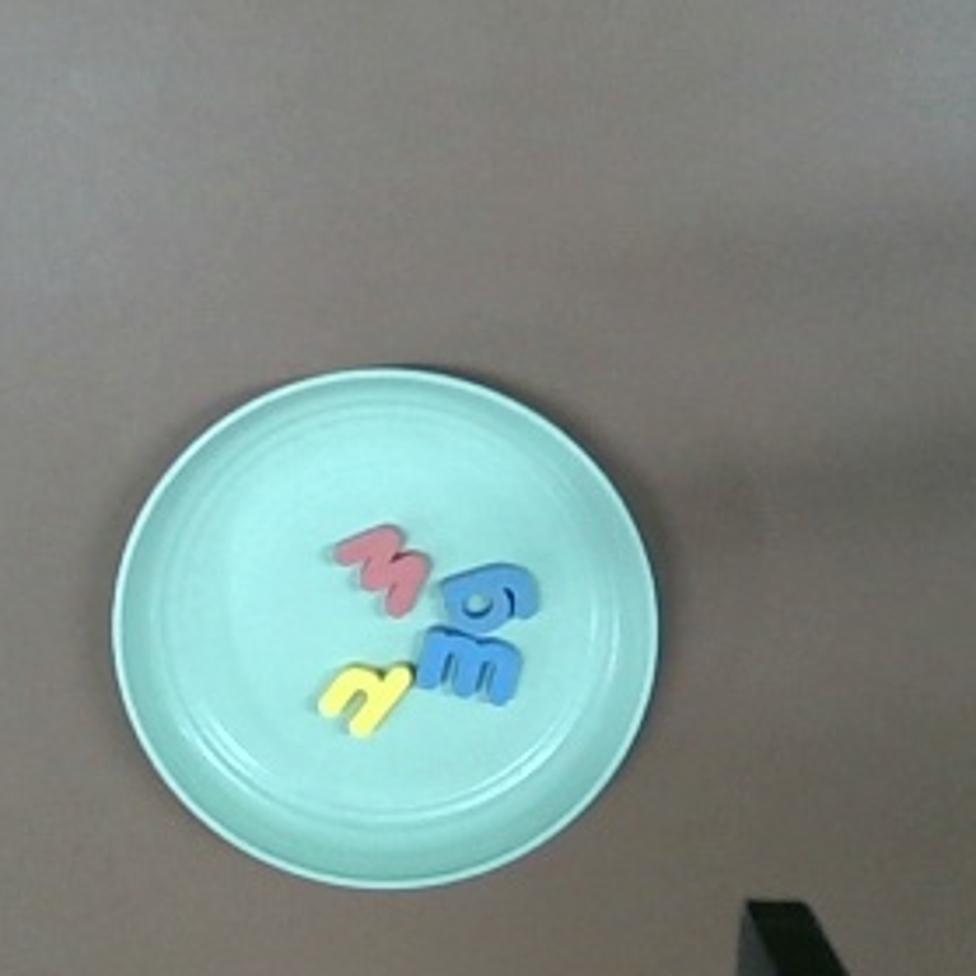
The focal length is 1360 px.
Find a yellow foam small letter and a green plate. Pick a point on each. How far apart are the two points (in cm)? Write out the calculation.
Yellow foam small letter: pixel (372, 687), depth ≈ 51.9 cm
Green plate: pixel (243, 617), depth ≈ 51.8 cm
Gap across the image ≈ 5.6 cm
Depth gap = 51.9 - 51.8 = 0.1 cm
Distance = √(gap across the image² + depth gap²) = √(5.6² + 0.1²) = 5.6 cm
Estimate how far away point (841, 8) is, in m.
0.482
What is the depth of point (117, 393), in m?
0.506
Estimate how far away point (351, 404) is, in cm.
49.7
